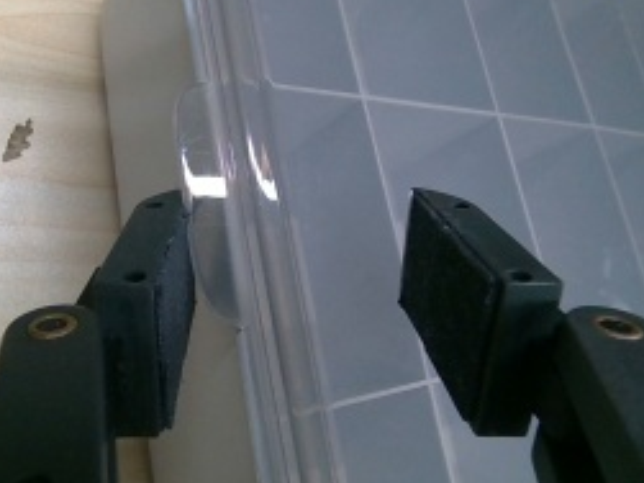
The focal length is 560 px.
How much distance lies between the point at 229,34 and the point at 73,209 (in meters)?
0.09

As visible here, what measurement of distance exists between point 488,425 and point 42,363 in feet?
0.20

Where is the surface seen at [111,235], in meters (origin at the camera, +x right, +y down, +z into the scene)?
(-0.065, -0.002, 0.165)

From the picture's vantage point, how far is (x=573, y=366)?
0.07 m

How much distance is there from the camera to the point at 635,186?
23.2 cm

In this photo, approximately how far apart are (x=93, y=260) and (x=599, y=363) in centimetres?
13.8

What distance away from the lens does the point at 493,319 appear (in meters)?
0.07

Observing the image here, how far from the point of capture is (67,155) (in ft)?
0.54

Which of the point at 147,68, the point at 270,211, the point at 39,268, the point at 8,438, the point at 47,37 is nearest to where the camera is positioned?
the point at 8,438

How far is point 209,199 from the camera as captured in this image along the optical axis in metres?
0.09

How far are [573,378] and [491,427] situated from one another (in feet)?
0.06

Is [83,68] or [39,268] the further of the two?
[83,68]

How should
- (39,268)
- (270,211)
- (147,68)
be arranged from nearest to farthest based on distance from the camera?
(270,211) < (147,68) < (39,268)

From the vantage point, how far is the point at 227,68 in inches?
3.70

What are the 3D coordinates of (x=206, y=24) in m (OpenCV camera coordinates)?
(-0.020, -0.038, 0.095)

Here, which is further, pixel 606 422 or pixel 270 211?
pixel 270 211

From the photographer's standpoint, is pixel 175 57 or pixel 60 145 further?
pixel 60 145

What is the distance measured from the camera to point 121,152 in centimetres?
15.7

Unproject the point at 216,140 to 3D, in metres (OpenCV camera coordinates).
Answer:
(-0.017, -0.017, 0.090)

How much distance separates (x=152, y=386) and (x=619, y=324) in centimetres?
6.0

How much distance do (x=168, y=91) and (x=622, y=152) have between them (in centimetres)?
18.9

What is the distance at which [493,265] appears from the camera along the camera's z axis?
0.07 m

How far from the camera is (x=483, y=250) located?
79 millimetres
